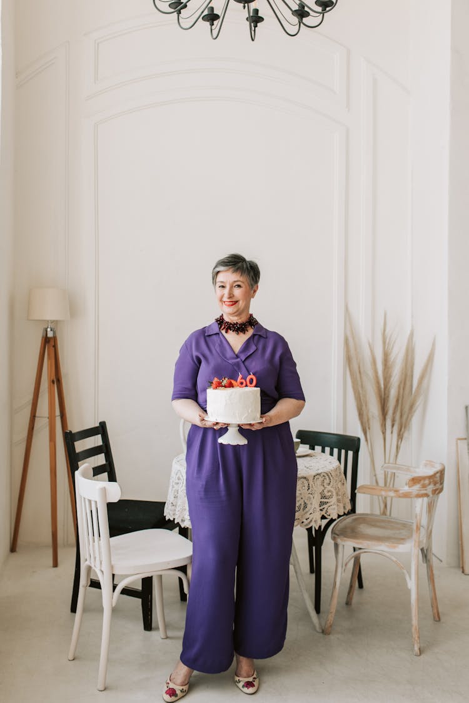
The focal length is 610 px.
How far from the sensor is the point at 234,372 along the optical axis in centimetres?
242

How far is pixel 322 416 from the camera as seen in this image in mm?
4074

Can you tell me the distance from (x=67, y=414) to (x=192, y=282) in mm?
1172

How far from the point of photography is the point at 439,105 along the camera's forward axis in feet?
12.3

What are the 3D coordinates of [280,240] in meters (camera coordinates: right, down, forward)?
(0.30, -0.73, 4.03)

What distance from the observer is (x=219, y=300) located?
8.14 feet

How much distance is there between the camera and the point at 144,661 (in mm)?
2568

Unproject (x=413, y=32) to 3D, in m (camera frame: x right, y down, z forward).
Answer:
(1.18, -2.11, 4.06)

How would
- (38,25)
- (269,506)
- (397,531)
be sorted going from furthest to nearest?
1. (38,25)
2. (397,531)
3. (269,506)

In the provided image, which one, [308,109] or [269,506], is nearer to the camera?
[269,506]

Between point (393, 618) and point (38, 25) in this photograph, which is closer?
point (393, 618)

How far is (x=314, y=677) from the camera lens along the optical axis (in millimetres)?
2463

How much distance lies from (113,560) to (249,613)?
1.86 feet

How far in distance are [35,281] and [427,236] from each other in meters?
2.51

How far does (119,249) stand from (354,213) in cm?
157

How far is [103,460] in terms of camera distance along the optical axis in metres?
3.89

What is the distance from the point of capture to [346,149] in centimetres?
407

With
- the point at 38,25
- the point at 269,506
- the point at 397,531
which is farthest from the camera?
the point at 38,25

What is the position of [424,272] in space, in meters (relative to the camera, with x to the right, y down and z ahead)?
(1.23, -0.51, 3.97)

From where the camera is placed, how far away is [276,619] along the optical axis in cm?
238

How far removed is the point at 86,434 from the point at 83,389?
27.1 inches

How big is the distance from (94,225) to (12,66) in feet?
3.45

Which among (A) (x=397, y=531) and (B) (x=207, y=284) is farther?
(B) (x=207, y=284)
